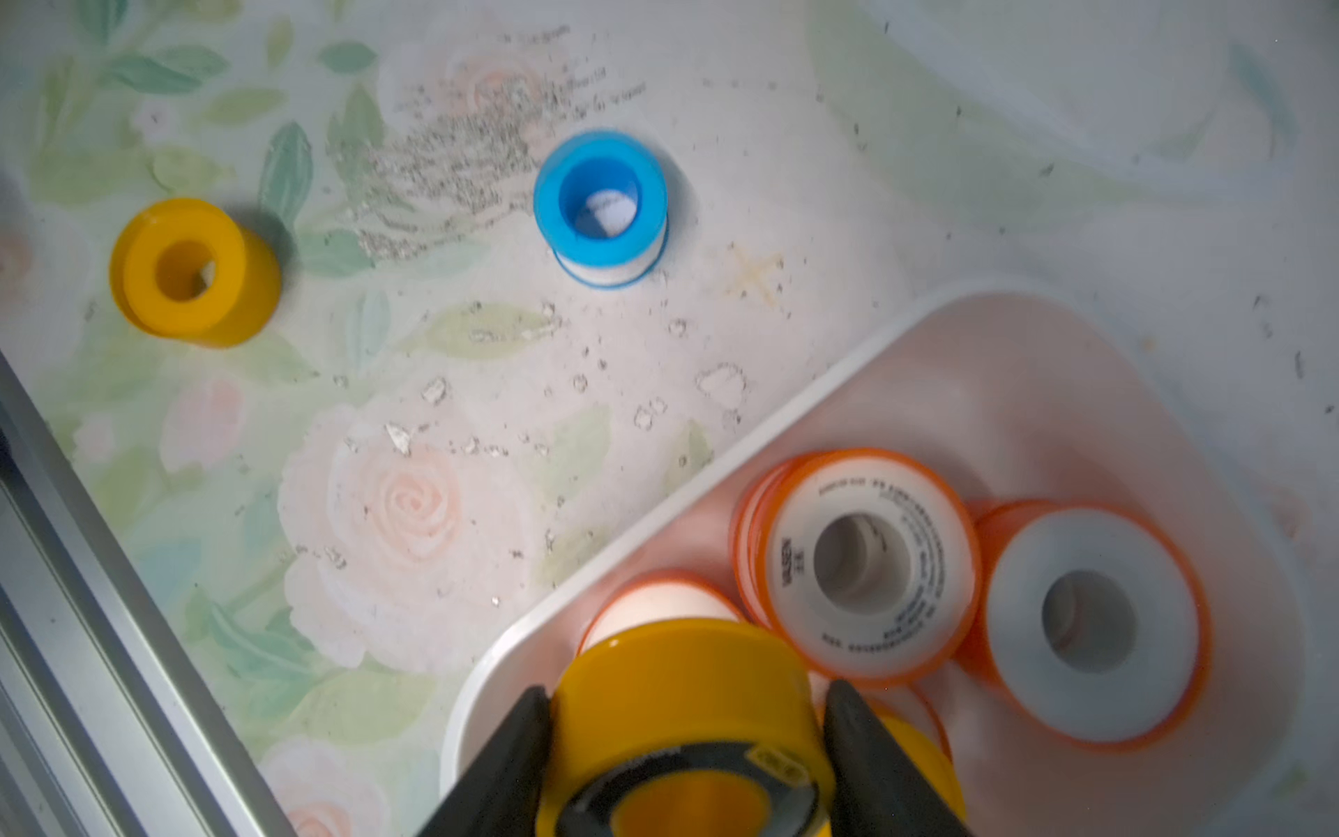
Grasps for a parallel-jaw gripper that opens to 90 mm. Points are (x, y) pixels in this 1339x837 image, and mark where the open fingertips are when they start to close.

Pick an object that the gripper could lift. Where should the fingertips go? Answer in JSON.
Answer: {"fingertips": [[524, 247], [689, 196]]}

